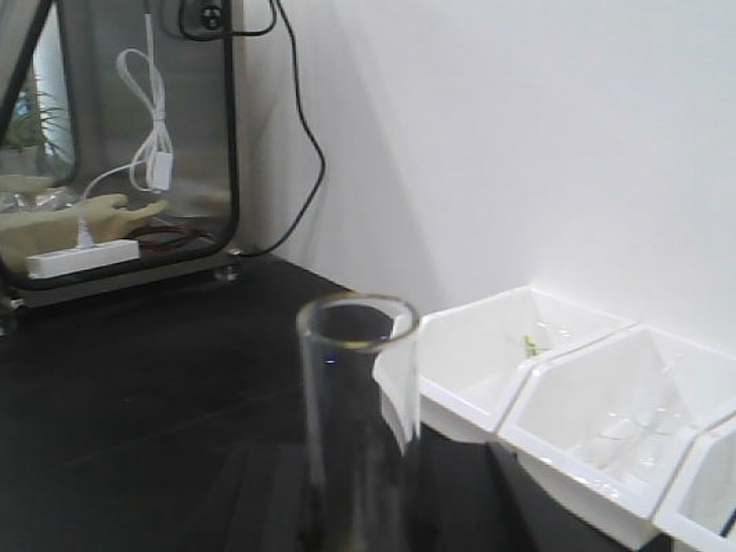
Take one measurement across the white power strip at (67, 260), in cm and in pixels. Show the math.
True size: about 16.9 cm
Endpoints: (28, 268), (137, 247)
Size in the image = sqrt((137 - 28)^2 + (268 - 247)^2) = 111 px
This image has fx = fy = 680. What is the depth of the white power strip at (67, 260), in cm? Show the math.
Distance from the camera = focal length * true size / size in the image = 680 * 16.9 / 111 = 103.5 cm
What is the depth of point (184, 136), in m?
1.086
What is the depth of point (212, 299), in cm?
111.0
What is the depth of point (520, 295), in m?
0.846
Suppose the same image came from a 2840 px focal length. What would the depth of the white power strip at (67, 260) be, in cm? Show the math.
Distance from the camera = focal length * true size / size in the image = 2840 * 16.9 / 111 = 432.4 cm
